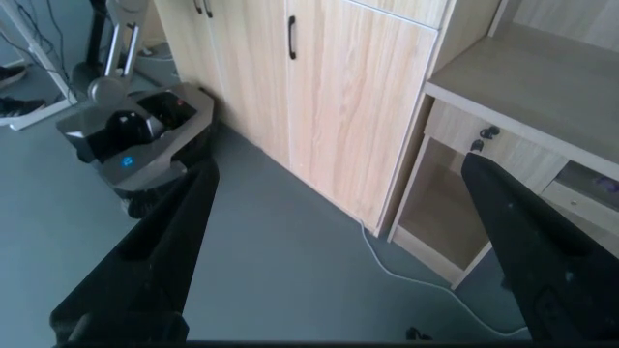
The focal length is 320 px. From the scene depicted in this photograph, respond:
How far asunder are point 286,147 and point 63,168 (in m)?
0.859

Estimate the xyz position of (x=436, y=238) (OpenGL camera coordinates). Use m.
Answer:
(0.383, -0.172, -0.946)

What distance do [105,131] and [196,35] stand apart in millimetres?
456

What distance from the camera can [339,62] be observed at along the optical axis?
2.440 feet

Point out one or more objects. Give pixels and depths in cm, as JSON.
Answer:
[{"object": "grey floor", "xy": [272, 280], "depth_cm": 95.8}]

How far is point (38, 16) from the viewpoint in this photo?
4.005 feet

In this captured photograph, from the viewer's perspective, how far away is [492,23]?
736 mm

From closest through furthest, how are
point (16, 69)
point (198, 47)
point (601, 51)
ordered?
1. point (601, 51)
2. point (198, 47)
3. point (16, 69)

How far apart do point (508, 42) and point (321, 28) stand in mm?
437

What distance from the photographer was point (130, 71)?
3.137 ft

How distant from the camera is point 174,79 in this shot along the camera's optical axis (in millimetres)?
1499

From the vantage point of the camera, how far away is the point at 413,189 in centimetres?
87.2

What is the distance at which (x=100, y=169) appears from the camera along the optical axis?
953 mm

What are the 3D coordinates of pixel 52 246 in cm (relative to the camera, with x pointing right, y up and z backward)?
(-80.5, -20.9, -100.5)

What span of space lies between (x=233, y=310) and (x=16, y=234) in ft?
2.512

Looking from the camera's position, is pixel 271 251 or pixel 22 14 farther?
pixel 22 14

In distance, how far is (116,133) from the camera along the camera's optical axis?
112.1cm

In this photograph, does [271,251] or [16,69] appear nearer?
[271,251]
